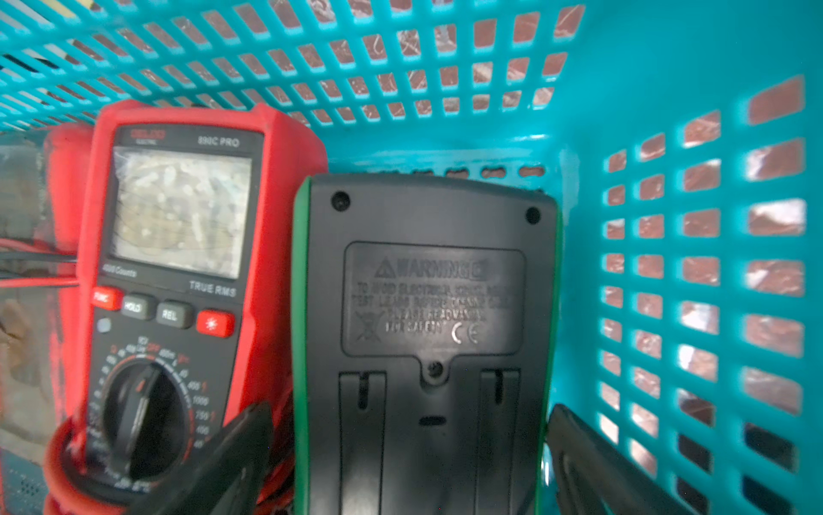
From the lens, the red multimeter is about 3.9 inches away.
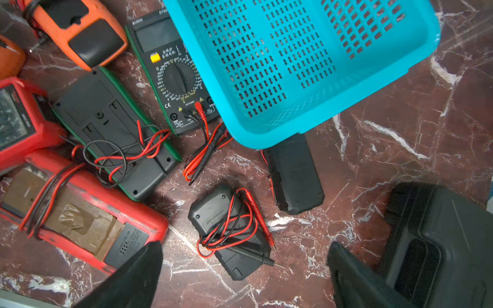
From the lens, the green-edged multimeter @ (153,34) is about 9.8 inches away.
